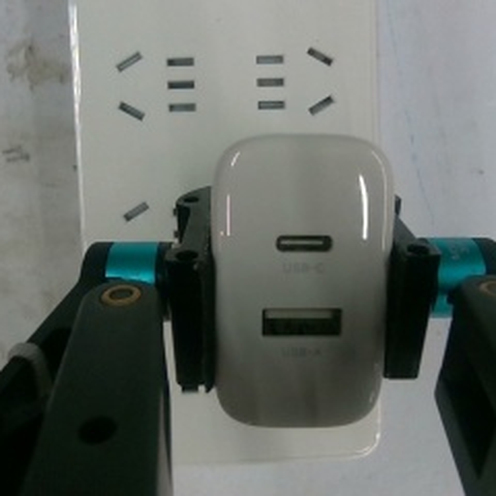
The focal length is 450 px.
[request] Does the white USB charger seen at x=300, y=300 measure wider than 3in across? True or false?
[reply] False.
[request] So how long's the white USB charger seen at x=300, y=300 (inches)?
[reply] 2.4in.
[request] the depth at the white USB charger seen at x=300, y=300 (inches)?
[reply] 3.5in.
